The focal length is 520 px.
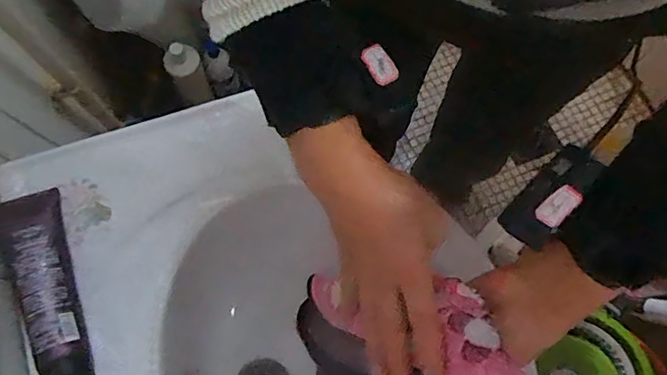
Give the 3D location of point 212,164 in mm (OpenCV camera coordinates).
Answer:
(-128, -24, 542)

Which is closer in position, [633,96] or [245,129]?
[633,96]

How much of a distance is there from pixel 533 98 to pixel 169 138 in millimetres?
366

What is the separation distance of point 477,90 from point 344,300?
0.835 ft

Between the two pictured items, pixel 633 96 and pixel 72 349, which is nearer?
pixel 633 96

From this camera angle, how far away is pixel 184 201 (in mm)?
528

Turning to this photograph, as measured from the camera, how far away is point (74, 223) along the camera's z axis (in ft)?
1.65

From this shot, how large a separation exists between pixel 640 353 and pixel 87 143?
954 mm

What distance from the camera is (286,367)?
23.71 inches

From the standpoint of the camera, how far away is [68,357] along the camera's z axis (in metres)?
0.43

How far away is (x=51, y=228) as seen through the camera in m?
0.48

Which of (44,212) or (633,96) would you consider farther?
(44,212)

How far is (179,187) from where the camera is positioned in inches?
20.93

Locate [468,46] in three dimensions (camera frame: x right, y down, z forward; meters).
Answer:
(0.131, -0.138, 0.515)

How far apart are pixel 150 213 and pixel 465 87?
1.125 ft

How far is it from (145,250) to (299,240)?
194 millimetres

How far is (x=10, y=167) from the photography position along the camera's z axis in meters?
0.51

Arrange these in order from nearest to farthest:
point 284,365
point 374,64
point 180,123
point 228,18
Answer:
point 228,18
point 374,64
point 180,123
point 284,365

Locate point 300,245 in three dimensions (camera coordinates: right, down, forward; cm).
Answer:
(-4.2, 7.1, 63.6)

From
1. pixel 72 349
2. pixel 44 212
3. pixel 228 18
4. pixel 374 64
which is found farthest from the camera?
pixel 44 212

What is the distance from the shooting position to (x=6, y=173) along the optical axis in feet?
1.67

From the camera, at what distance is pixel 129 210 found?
0.52 m
